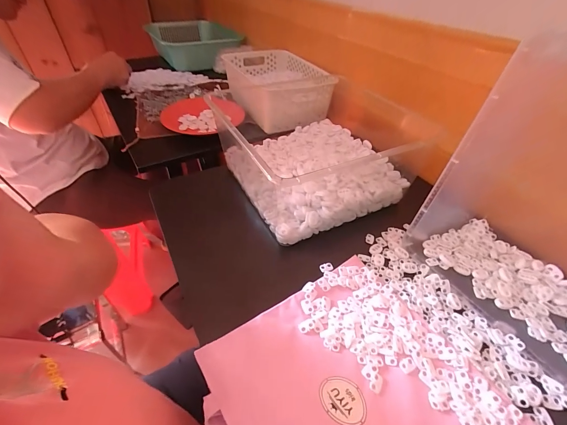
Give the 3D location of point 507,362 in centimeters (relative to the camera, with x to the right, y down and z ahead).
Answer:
(24.8, 16.7, 31.2)

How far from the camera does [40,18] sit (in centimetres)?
97.6

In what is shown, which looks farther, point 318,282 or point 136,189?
point 136,189

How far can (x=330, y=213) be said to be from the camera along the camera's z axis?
415 mm

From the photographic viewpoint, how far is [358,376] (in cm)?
29.7

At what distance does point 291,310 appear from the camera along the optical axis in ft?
1.141

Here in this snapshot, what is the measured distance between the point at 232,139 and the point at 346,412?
1.453ft

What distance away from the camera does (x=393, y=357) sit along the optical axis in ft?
1.016

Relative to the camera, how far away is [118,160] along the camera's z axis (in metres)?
0.931

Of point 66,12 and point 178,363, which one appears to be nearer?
point 178,363

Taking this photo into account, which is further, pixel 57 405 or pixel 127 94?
pixel 127 94

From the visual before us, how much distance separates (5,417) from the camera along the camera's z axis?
0.516 ft

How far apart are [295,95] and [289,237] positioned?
364mm

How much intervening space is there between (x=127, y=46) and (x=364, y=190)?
103.3cm

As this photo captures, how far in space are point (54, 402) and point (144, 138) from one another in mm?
559

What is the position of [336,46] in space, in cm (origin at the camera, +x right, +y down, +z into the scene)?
(14.6, -46.0, 78.1)

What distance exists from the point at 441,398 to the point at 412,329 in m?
0.068

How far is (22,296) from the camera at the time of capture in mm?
131

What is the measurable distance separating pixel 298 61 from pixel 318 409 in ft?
2.467

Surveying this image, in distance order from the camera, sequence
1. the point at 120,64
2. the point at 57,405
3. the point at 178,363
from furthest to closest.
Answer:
1. the point at 120,64
2. the point at 178,363
3. the point at 57,405

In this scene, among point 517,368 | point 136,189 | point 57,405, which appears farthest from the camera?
point 136,189

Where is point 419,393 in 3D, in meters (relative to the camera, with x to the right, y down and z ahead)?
(0.139, 0.185, 0.287)

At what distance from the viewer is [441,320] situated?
1.129ft
